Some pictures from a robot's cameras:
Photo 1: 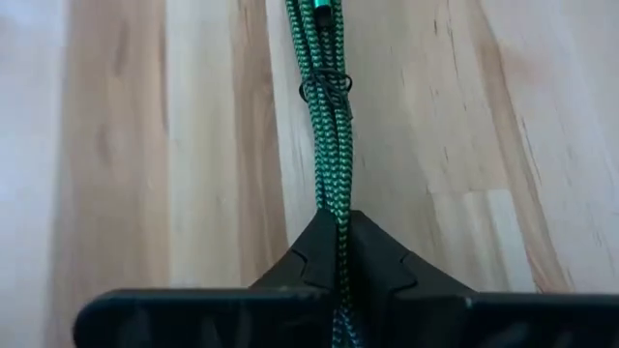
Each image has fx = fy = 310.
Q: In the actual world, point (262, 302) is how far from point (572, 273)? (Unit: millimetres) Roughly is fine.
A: Roughly 132 millimetres in a straight line.
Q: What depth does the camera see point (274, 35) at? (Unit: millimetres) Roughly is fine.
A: It's roughly 136 millimetres from the lens.
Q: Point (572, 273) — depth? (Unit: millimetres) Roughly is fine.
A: 115 millimetres or so.
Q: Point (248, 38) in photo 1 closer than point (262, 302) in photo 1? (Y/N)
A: N.
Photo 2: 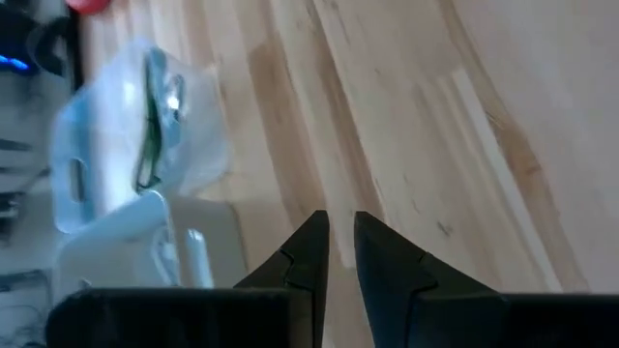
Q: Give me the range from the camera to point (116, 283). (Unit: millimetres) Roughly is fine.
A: Looks like 363 millimetres.
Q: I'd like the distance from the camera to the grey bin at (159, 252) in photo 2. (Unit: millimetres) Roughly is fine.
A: Maybe 338 millimetres.
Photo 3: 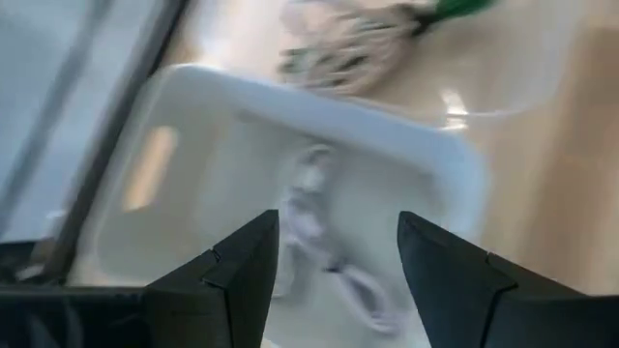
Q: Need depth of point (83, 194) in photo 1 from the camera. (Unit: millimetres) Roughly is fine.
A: Point (83, 194) in photo 1 sits about 119 millimetres away.
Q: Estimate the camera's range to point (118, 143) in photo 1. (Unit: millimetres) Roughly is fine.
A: It's 124 millimetres away.
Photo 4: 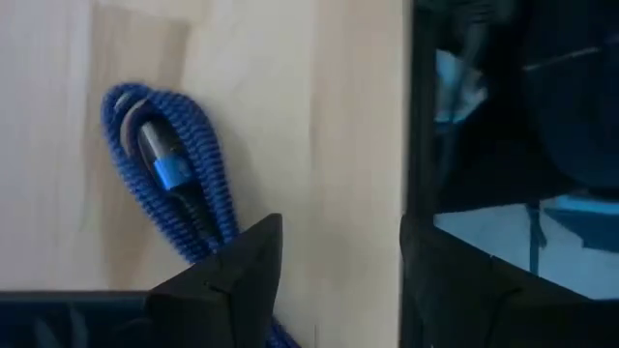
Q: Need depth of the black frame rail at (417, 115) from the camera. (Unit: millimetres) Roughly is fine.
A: Somewhere near 158 millimetres.
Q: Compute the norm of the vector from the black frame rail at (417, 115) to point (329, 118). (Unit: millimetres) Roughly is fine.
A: Around 50 millimetres, point to point.
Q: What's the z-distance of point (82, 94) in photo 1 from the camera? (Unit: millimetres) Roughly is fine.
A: It's 129 millimetres away.
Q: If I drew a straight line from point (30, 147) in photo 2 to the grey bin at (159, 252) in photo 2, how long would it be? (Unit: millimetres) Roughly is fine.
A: Around 3770 millimetres, point to point.
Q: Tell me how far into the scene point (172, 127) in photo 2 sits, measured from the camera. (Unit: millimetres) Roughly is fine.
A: Maybe 267 millimetres.
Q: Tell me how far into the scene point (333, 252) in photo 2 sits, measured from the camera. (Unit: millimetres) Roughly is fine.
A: It's 256 millimetres away.
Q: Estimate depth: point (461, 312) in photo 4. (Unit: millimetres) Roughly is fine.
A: 66 millimetres.
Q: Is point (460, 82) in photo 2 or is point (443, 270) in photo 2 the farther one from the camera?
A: Point (460, 82) in photo 2 is deeper.
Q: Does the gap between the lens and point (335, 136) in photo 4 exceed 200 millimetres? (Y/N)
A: N.
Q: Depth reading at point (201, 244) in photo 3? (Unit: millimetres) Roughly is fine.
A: Its depth is about 247 millimetres.
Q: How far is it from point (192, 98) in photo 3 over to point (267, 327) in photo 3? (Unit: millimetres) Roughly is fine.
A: Just about 171 millimetres.
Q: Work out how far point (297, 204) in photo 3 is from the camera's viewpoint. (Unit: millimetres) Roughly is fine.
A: It's about 223 millimetres away.
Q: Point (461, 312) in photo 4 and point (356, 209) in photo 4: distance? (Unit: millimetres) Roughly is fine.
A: 81 millimetres or so.
